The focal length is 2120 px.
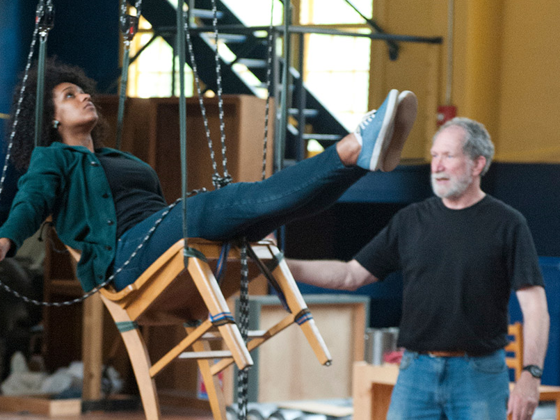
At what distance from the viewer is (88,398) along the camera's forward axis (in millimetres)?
13600

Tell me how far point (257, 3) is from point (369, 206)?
2641mm

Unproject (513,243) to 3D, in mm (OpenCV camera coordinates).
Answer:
(643, 93, 5854)

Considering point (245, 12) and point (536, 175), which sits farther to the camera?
point (245, 12)

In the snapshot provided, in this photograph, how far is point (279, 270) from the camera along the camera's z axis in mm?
5804

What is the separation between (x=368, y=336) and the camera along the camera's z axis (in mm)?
9517

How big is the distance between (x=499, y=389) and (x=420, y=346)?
260mm

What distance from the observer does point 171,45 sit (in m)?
14.4

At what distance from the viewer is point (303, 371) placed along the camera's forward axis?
12209 millimetres

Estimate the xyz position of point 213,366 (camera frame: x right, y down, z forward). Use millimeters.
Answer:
(-192, 454, 6153)

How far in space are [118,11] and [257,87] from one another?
2973 mm

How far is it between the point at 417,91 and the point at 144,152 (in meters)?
1.98

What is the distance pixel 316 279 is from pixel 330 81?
1039cm

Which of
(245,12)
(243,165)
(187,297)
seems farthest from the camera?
(245,12)

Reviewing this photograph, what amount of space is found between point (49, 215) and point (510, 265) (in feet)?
4.31

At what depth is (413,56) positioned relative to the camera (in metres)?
15.1

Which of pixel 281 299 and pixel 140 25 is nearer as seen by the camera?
pixel 281 299

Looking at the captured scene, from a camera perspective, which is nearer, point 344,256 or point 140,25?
point 344,256

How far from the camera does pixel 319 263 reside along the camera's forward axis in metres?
6.34

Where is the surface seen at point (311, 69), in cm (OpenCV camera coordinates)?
(25, -111, 1681)

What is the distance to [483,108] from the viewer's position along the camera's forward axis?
14564mm

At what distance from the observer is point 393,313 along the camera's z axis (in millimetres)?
14896

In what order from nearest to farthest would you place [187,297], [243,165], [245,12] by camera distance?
[187,297]
[243,165]
[245,12]
